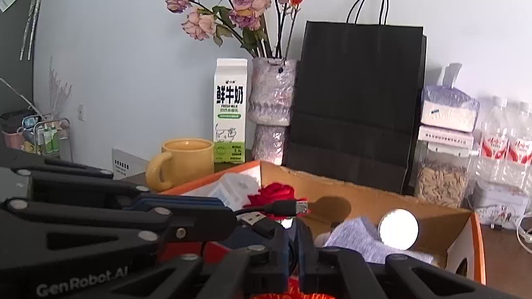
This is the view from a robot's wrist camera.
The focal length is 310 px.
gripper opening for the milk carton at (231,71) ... 69 mm.
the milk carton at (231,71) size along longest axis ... 234 mm.
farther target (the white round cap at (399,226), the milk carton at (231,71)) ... The milk carton.
